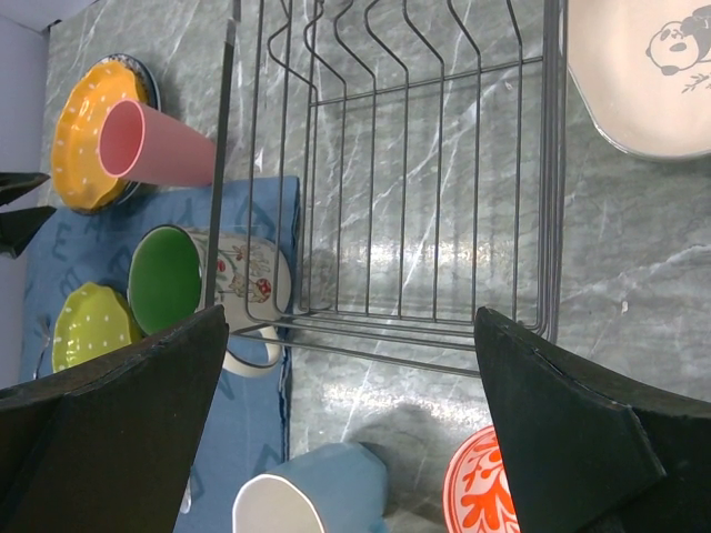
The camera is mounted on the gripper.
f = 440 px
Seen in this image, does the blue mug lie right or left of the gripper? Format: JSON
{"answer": "left"}
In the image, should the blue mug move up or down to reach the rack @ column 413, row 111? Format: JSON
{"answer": "up"}
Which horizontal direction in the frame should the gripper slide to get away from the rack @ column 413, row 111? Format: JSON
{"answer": "left"}
